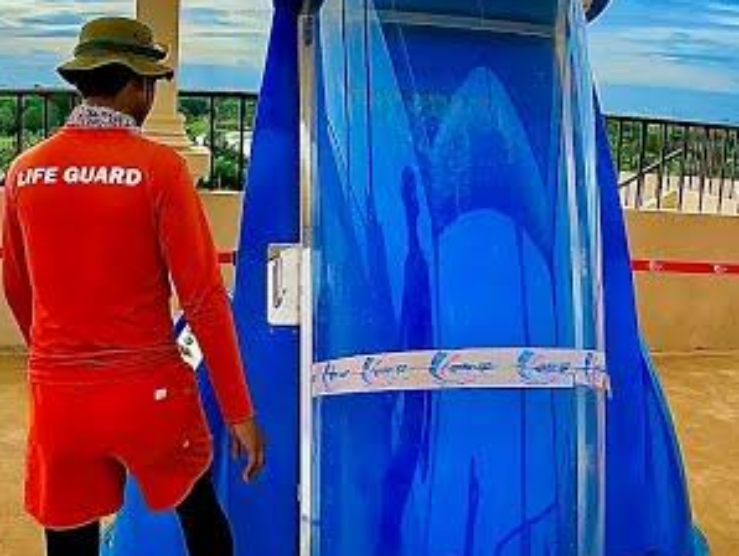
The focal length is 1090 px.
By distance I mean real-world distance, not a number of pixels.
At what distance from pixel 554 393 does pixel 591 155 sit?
0.59m

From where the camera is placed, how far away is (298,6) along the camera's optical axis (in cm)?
273

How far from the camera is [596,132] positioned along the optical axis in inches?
111

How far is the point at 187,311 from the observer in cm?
237

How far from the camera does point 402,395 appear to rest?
2283 mm

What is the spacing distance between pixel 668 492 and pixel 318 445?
4.15ft

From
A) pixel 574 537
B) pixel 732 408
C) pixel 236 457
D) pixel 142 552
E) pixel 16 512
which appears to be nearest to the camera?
pixel 574 537

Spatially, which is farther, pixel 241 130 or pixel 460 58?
pixel 241 130

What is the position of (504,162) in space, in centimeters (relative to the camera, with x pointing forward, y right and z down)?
(237, 28, -24)

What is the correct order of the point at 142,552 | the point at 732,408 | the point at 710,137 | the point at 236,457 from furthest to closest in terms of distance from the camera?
1. the point at 710,137
2. the point at 732,408
3. the point at 142,552
4. the point at 236,457

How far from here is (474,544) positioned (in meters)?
2.23

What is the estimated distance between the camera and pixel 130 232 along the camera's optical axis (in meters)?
2.35

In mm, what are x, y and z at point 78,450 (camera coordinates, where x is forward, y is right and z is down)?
(2421, -659, 390)

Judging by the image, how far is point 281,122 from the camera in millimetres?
2816

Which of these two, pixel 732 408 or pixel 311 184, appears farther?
pixel 732 408

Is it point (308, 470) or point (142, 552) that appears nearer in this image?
point (308, 470)

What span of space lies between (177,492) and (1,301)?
449 centimetres

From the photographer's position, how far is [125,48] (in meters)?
2.43

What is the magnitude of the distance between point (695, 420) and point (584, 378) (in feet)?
12.9

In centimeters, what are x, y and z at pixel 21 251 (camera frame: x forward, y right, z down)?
(258, -84, -6)

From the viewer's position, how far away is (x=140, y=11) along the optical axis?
6.52m

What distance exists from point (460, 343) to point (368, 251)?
0.96 feet

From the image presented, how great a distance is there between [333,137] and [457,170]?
0.35 m
